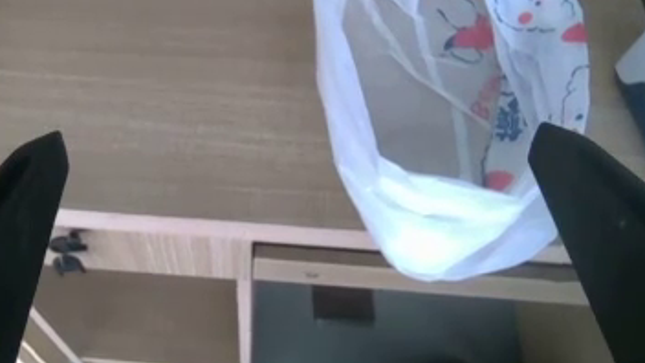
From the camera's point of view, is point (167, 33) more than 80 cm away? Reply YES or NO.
NO
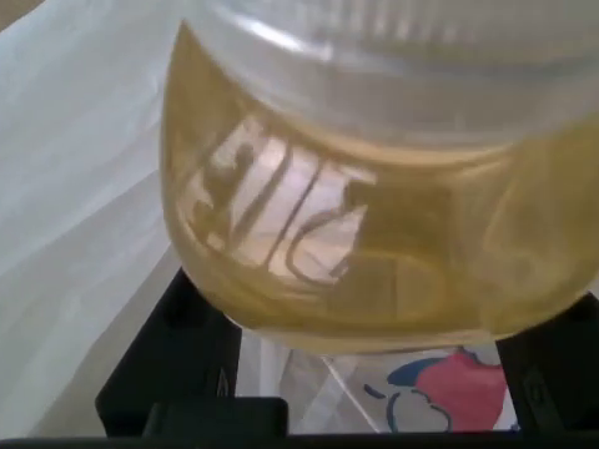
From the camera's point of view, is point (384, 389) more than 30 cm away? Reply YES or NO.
NO
